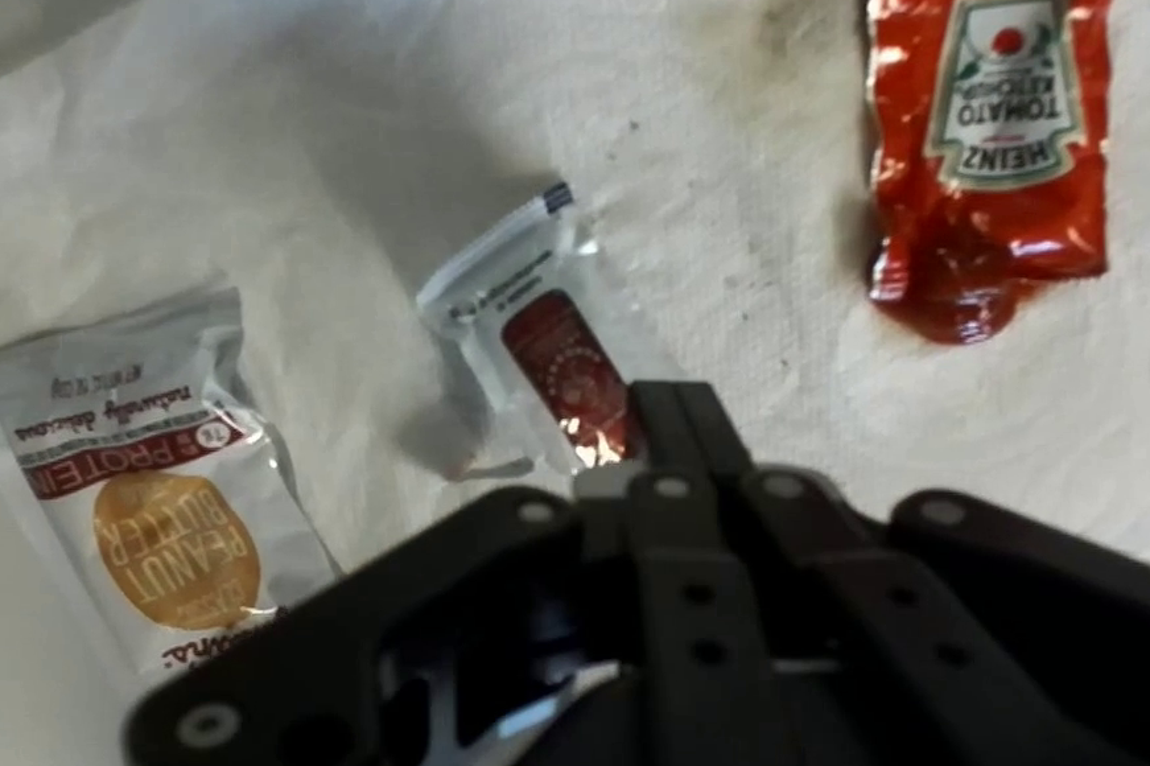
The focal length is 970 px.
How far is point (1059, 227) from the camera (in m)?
0.17
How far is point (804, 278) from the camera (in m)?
0.19
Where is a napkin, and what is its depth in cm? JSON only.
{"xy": [761, 272], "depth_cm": 18.8}
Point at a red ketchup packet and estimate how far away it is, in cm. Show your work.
Pixel: (1006, 103)
Opposite edges: (867, 100), (1109, 115)
Apparent size = sqrt((1109 - 867)^2 + (115 - 100)^2) = 242 px
Actual size ≈ 4.1 cm
Depth = focal length * actual size / apparent size = 970 * 4.1 / 242 = 16.4 cm
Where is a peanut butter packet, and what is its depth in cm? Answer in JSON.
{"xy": [167, 485], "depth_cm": 20.8}
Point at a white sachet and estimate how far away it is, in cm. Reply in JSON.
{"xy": [552, 340], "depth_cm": 18.5}
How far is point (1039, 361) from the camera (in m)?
0.19
